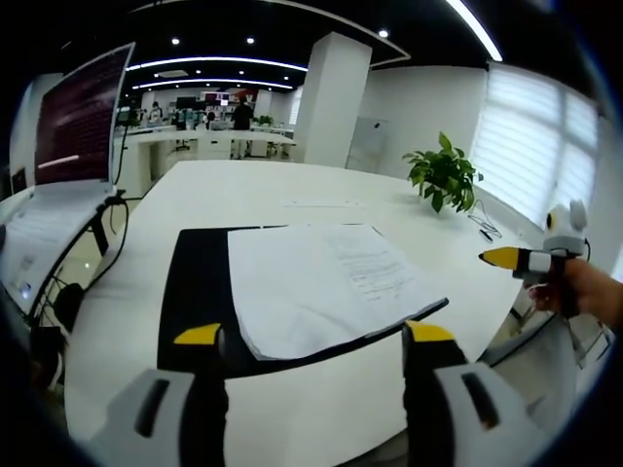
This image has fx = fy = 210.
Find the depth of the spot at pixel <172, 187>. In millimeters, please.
I'd say 566 millimeters.
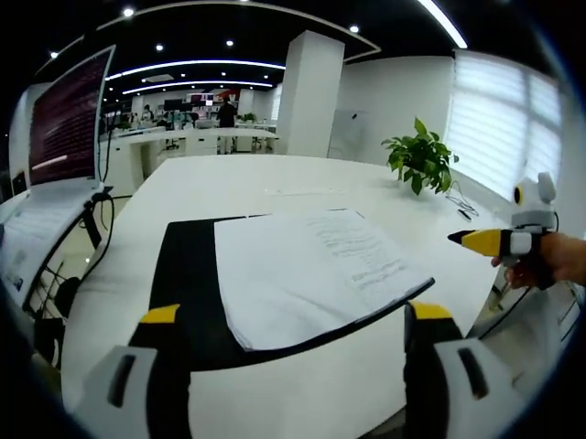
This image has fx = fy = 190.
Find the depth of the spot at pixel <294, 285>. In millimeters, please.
I'd say 267 millimeters.
